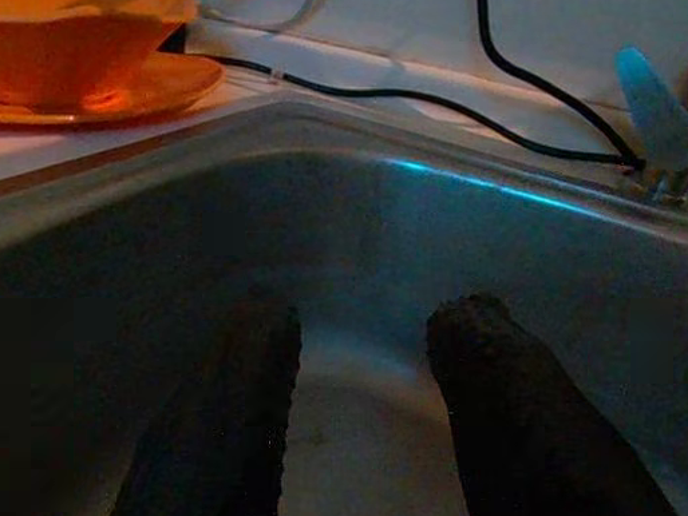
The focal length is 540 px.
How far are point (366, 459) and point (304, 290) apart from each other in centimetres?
12.0

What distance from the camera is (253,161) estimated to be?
32.3 cm

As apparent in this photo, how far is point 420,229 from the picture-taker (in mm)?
359

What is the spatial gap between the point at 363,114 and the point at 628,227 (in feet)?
0.657

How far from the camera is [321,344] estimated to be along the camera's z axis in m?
0.393

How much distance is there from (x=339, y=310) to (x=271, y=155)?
123 millimetres

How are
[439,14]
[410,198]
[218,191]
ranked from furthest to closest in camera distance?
1. [439,14]
2. [410,198]
3. [218,191]

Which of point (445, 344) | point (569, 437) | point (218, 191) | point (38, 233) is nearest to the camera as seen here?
point (569, 437)

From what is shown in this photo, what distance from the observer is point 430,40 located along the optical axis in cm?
42.1

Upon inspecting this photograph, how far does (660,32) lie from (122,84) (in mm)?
346

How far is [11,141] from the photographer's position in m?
0.275

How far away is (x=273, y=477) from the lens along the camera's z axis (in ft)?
0.217

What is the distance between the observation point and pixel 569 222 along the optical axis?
32.8cm

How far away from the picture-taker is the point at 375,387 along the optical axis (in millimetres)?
390

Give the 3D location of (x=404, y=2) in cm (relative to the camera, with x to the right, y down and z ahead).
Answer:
(4.7, -19.7, 41.8)

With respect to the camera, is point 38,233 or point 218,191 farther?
point 218,191

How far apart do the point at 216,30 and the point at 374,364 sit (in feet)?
1.080

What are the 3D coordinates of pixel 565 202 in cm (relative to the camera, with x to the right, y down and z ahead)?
(13.4, -3.3, 32.9)

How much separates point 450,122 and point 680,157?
164 mm

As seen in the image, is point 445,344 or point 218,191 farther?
point 218,191

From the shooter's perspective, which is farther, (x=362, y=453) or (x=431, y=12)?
(x=431, y=12)

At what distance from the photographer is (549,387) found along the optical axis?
71mm

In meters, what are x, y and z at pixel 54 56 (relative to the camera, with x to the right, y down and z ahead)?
(-0.153, -0.106, 0.280)
